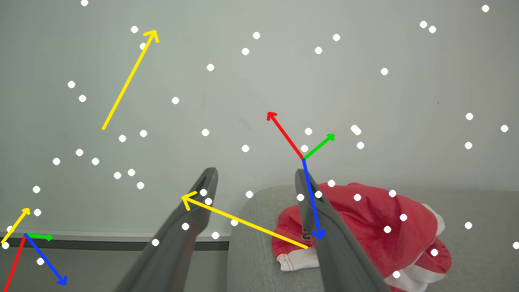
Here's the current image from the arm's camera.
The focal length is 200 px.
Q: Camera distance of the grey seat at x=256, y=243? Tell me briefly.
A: About 313mm from the camera.
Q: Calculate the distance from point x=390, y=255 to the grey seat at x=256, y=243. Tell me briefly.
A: It's about 184mm.
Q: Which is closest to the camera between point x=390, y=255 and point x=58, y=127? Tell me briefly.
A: Point x=390, y=255 is nearer the lens.
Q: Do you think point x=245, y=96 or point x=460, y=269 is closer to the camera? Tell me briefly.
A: That would be point x=460, y=269.
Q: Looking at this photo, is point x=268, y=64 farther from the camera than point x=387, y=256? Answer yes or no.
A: yes
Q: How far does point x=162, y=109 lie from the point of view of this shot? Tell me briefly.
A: 454mm from the camera.
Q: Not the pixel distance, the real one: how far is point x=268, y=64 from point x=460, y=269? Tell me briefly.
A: Approximately 480mm.
